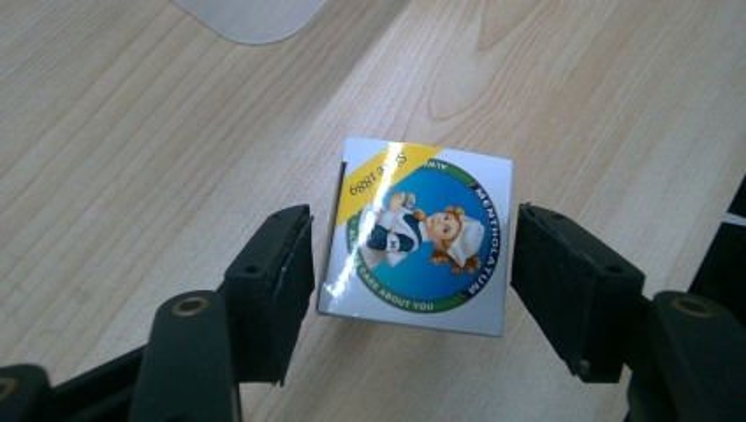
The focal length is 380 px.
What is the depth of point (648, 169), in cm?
16.5
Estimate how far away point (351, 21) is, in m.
0.174
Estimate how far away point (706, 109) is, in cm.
17.2
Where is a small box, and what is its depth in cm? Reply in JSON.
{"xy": [416, 273], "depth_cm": 9.7}
